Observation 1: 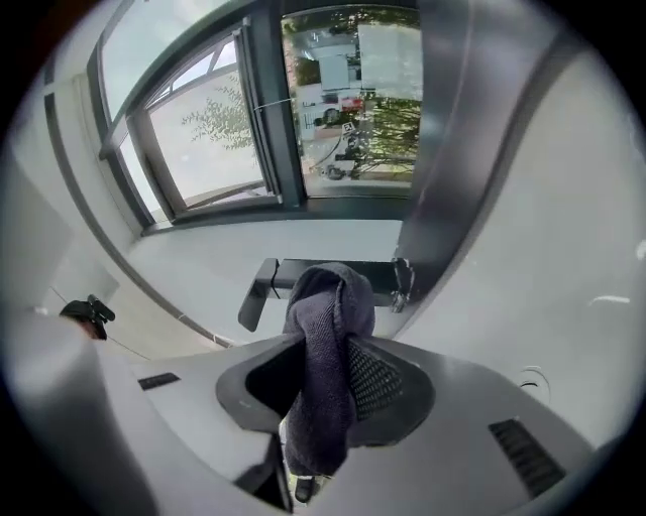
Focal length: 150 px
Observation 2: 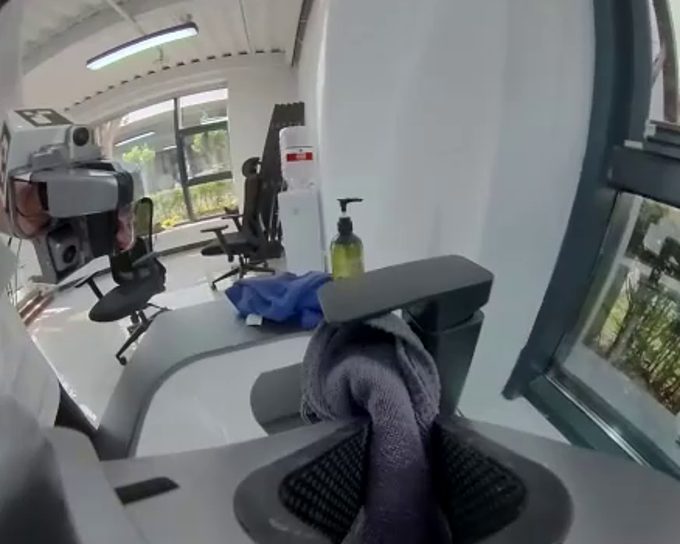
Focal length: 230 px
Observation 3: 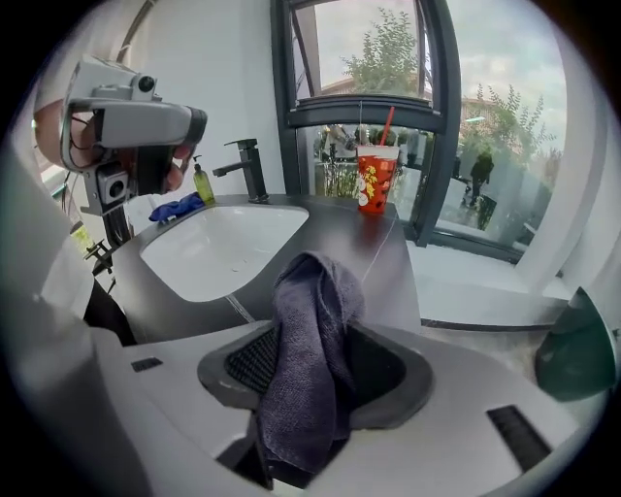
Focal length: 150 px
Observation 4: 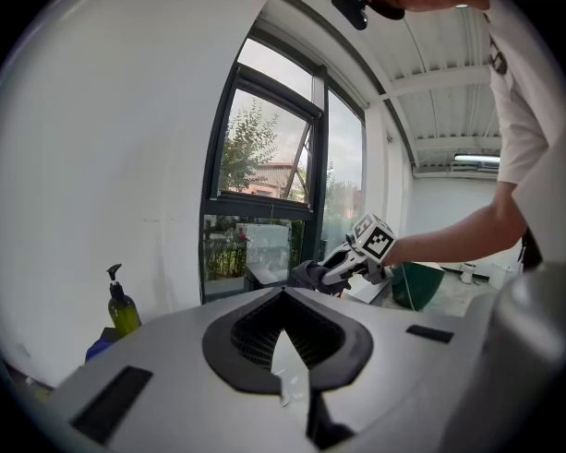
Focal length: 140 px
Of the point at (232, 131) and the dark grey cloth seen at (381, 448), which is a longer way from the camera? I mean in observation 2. The point at (232, 131).
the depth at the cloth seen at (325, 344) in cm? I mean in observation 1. Roughly 9.8 centimeters.
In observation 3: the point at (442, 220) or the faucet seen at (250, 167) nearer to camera The faucet seen at (250, 167).
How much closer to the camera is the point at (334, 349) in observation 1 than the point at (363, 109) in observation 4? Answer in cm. 122.1 centimeters.
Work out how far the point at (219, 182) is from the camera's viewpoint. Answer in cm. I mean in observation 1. Roughly 60.8 centimeters.
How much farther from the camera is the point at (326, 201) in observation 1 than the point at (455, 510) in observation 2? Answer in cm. 52.9 centimeters.
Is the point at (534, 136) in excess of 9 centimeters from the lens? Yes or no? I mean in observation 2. Yes.
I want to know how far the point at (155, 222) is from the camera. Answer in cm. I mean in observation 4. Roughly 28.7 centimeters.
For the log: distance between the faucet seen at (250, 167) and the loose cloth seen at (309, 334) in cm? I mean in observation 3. Roughly 42.6 centimeters.
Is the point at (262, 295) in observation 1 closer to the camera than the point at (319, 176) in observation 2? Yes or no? Yes.
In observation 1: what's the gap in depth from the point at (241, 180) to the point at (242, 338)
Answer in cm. Roughly 74.7 centimeters.
